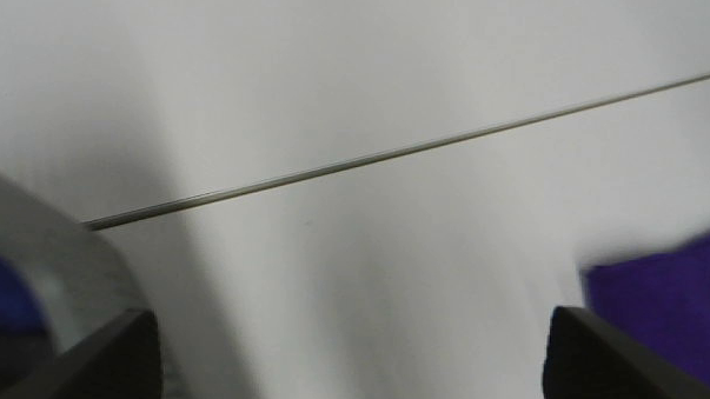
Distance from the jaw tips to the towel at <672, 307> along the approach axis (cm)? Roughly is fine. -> 20 cm
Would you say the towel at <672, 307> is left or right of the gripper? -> right
